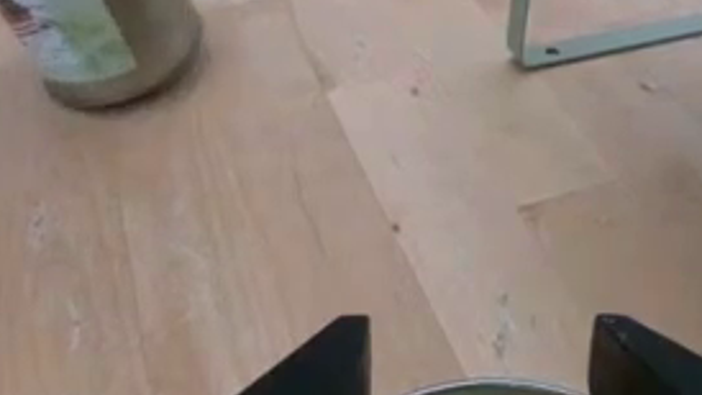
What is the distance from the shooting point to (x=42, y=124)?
0.36 meters

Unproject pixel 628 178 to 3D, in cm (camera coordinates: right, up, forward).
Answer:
(10.6, 0.7, 31.2)

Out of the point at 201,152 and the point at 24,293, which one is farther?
the point at 201,152

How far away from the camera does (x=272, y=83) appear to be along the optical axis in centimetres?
37.3

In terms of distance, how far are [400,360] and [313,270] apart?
49 millimetres

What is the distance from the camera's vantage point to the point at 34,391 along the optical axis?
259 mm

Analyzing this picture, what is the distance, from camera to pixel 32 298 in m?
0.29

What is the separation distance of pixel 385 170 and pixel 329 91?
0.06m

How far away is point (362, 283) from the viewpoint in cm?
28.3

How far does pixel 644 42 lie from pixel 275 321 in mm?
221

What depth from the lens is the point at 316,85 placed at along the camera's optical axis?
369 mm

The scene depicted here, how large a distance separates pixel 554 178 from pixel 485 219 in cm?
3.6

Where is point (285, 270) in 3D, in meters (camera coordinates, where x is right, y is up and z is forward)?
(-0.022, -0.025, 0.289)

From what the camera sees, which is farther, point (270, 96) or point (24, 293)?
point (270, 96)

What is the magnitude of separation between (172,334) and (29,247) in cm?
7.3

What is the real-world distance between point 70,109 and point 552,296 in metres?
0.22

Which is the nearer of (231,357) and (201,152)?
(231,357)

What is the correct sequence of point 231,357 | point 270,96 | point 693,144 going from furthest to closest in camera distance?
point 270,96 > point 693,144 > point 231,357

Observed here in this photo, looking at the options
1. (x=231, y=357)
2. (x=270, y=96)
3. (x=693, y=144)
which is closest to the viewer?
(x=231, y=357)

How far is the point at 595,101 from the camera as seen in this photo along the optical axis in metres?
0.35

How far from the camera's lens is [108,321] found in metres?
0.28

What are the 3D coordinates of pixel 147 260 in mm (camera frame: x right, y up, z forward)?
(-71, -22, 298)

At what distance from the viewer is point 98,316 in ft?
0.92
